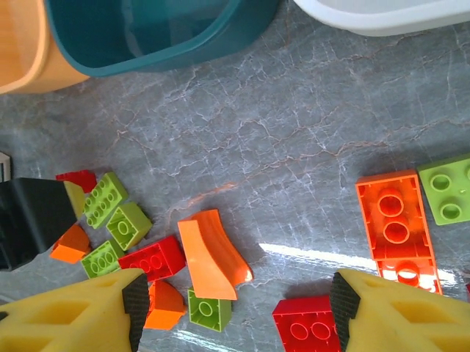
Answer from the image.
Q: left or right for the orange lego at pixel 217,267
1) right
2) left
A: 2
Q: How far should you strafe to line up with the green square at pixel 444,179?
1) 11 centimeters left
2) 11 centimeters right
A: 2
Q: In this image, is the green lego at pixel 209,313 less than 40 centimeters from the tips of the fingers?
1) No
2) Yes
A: 2
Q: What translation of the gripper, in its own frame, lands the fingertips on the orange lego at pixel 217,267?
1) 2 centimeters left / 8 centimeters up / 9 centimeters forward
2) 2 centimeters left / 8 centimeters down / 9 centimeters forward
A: 2
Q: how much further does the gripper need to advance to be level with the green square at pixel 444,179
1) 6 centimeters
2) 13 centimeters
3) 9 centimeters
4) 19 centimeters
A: 1
